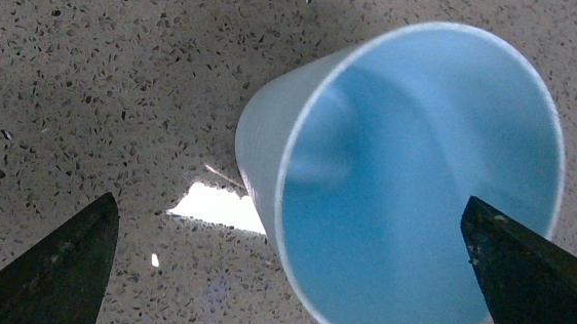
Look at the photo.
Compared with the fingertips, the light blue tapered plastic cup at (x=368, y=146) sits off to the side by 0.04 metres to the right.
Along the gripper's pointing direction, the light blue tapered plastic cup lies ahead of the fingertips by 0.06 metres.
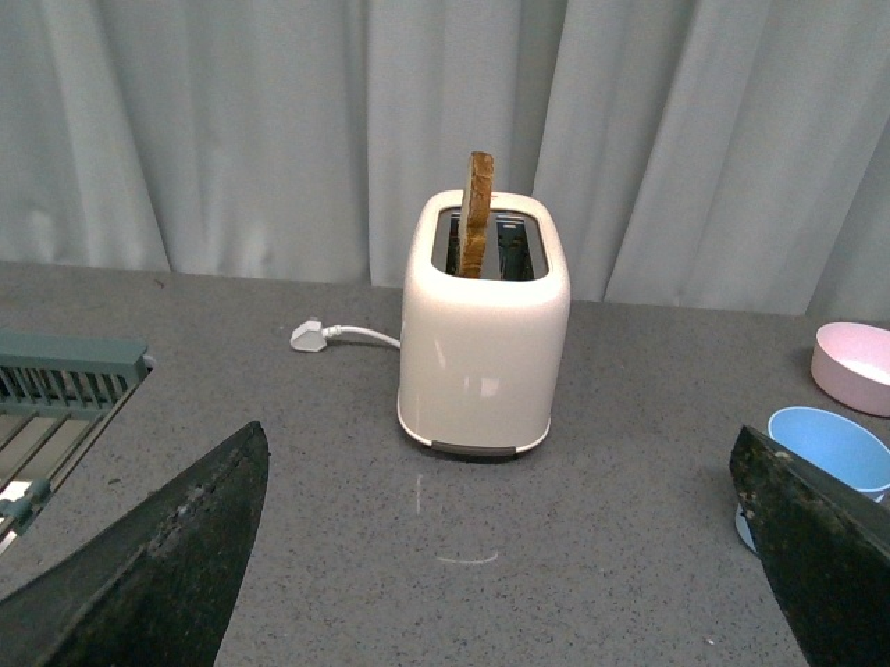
Compared with the fingertips, the blue cup sits off to the side by 0.28 metres to the right.
Along the gripper's pointing direction, the blue cup lies ahead of the fingertips by 0.25 metres.
